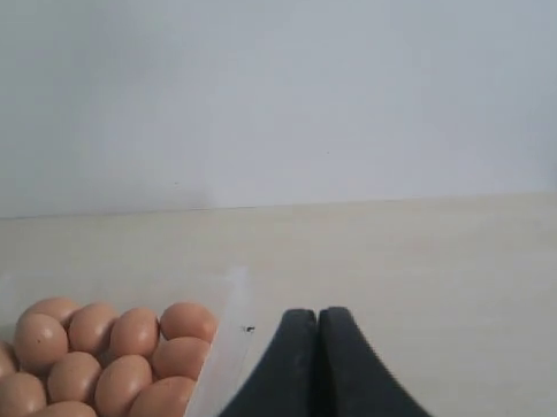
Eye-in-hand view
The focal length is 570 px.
Q1. What depth does the camera see the spot at [152, 36] at?
A1. About 677mm.

Q2. Is the spot at [237, 347] less than 300mm away from where the picture was taken?
A2. No.

Q3. Which of these is closer to the viewer: the spot at [550, 148] or the spot at [237, 317]?
A3. The spot at [237, 317].

Q4. whether the spot at [114, 323] is farther from the viewer than the spot at [531, 182]
A4. No.

Q5. What's the as-the-crow-flies distance from the spot at [237, 317] to the spot at [550, 148]?
A5. About 509mm.

Q6. How much distance lies between the spot at [237, 347] and the spot at [152, 36], point to point?
A6. About 377mm.

Q7. Would the spot at [197, 261] be more than 350mm from the camera in this shot?
A7. Yes.

